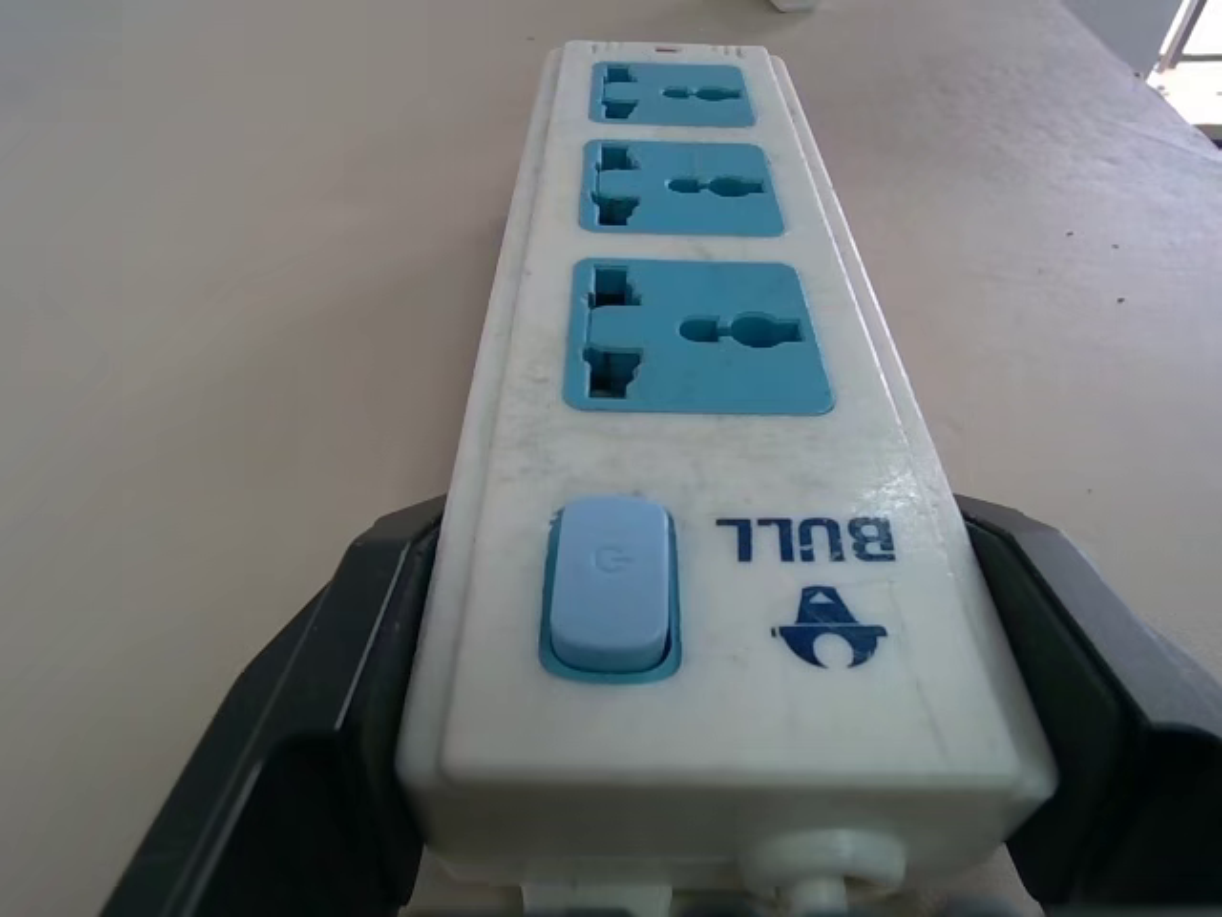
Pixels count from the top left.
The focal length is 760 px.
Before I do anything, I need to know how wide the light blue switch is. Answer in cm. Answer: about 1.1 centimetres
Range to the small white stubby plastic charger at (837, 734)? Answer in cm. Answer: about 6.4 centimetres
